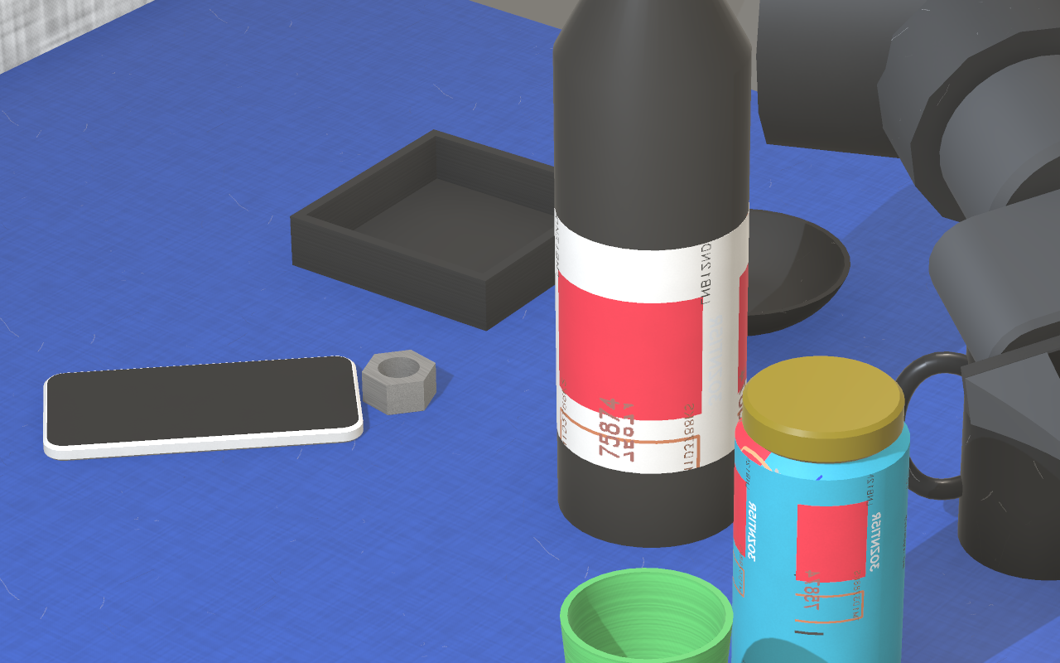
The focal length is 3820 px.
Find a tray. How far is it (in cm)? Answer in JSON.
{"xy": [438, 229], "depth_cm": 203.6}
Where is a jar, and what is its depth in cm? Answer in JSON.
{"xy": [820, 515], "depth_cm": 157.2}
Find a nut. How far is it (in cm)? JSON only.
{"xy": [399, 382], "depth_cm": 186.6}
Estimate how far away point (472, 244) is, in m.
2.021
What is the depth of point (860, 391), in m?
1.587
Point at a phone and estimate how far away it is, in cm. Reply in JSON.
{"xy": [201, 408], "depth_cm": 186.4}
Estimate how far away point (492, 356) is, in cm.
192.1
